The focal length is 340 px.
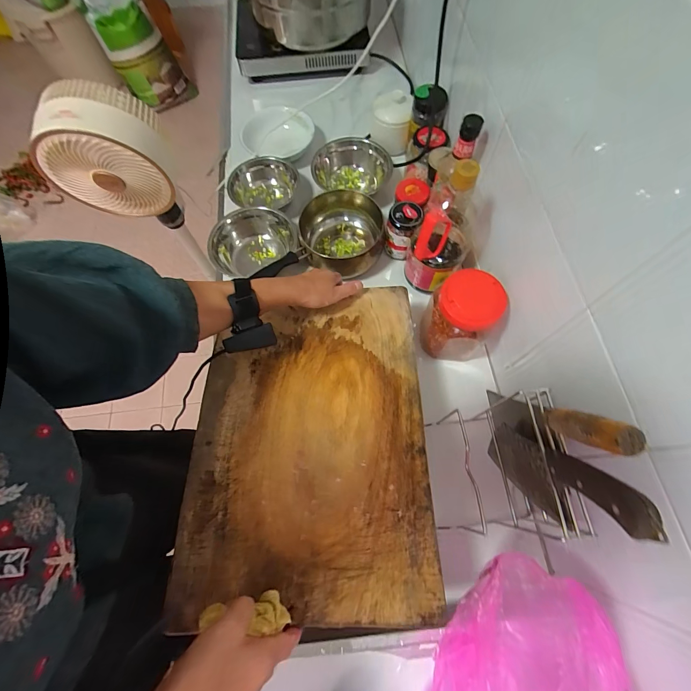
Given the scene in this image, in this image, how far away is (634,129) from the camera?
719mm

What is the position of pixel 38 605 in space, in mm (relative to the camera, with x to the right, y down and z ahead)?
(-214, 182, 239)

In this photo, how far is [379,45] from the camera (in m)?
0.82

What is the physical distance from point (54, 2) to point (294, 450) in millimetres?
2311

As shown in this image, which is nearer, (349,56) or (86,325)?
(86,325)

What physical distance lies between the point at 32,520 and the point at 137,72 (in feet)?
6.99

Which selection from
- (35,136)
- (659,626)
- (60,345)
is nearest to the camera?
(60,345)

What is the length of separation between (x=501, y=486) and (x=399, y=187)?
56.8 cm

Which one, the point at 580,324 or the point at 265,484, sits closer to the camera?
the point at 580,324

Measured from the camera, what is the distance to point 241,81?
0.91 metres

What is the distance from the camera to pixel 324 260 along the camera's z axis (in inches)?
25.16

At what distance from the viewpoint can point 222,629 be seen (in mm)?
286

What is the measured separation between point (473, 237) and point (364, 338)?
0.28 metres

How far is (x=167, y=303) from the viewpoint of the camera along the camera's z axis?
1.237 feet

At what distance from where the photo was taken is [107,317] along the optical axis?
0.33m

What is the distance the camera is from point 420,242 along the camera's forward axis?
564 millimetres

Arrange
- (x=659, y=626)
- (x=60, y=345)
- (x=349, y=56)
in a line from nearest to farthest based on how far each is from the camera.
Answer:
(x=60, y=345), (x=659, y=626), (x=349, y=56)

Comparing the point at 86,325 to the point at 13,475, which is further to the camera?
the point at 86,325

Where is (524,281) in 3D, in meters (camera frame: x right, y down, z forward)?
(0.319, -0.114, 0.609)

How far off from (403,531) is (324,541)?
95mm

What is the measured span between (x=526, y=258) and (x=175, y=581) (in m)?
0.70

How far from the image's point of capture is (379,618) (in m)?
0.36

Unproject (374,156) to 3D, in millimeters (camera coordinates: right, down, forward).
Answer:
(65, -417, 758)
